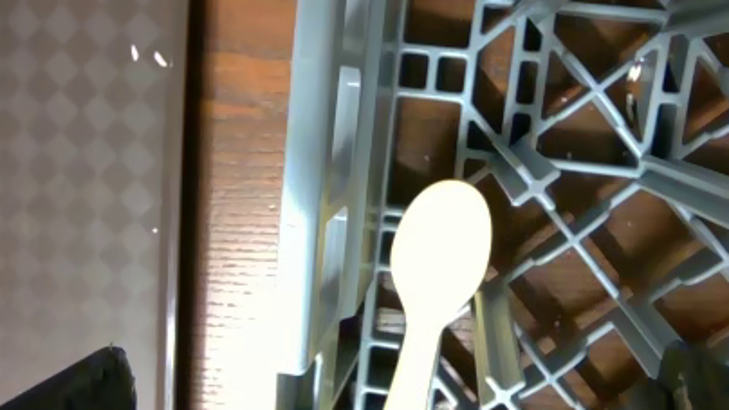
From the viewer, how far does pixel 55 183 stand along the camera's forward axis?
0.26m

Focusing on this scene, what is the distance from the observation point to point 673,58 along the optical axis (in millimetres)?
200

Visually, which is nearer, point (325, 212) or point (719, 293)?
point (325, 212)

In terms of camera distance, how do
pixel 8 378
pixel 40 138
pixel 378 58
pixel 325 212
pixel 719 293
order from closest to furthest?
pixel 325 212 → pixel 378 58 → pixel 719 293 → pixel 40 138 → pixel 8 378

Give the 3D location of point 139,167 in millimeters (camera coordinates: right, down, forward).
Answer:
(-96, -16, 253)

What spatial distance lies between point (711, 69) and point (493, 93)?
75 millimetres

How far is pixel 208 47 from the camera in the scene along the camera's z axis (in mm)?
242

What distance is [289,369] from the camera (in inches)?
5.89

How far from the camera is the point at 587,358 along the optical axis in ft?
0.79

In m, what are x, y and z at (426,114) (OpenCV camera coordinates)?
(0.025, -0.036, 0.230)

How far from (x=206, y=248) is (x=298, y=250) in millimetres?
127

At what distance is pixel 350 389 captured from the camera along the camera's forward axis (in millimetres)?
242

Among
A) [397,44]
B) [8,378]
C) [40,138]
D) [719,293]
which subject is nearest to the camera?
[397,44]

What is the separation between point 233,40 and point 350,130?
98mm

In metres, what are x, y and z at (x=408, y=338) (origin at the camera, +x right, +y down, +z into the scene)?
(0.017, 0.049, 0.217)

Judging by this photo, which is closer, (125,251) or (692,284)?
(692,284)

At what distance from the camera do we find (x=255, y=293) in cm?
25.9

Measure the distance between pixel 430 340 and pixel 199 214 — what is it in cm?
11.4

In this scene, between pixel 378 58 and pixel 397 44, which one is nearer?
pixel 378 58

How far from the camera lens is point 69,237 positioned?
0.868ft

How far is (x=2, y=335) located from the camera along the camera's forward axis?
0.916ft

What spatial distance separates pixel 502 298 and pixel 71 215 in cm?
18.9
